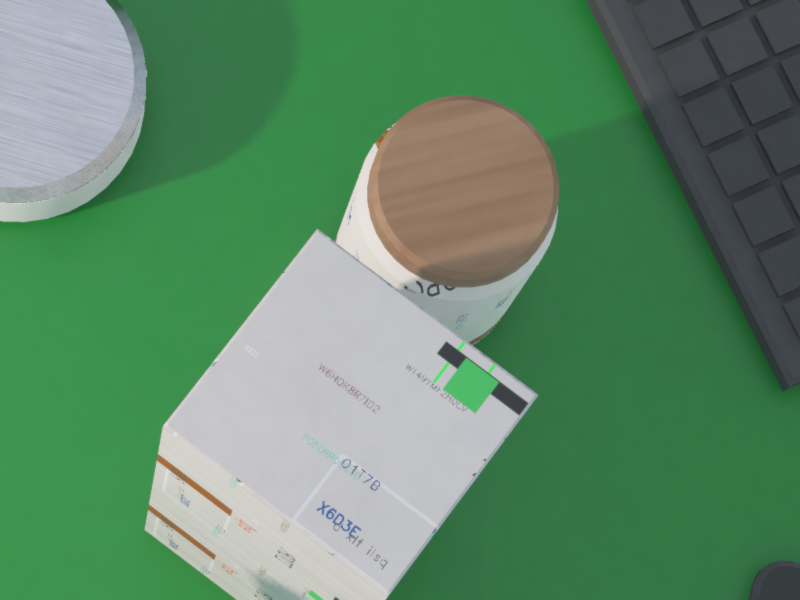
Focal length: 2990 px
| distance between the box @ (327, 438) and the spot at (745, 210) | 10.4 inches |
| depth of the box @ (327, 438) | 31.2 inches |
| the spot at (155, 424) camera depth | 39.0 inches |
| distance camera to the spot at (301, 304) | 31.4 inches |
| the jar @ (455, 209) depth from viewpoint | 35.3 inches |
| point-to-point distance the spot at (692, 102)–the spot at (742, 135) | 0.8 inches |
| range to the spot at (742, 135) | 40.1 inches |
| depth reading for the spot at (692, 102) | 40.0 inches |
